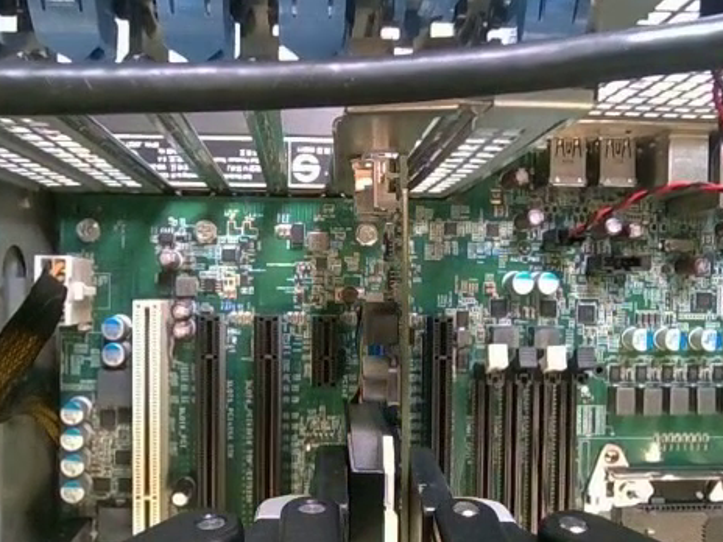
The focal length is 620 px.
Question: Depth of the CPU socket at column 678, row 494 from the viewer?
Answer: 9.1 in

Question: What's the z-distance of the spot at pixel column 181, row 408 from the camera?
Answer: 8.4 in

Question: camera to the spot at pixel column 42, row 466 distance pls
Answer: 8.3 in

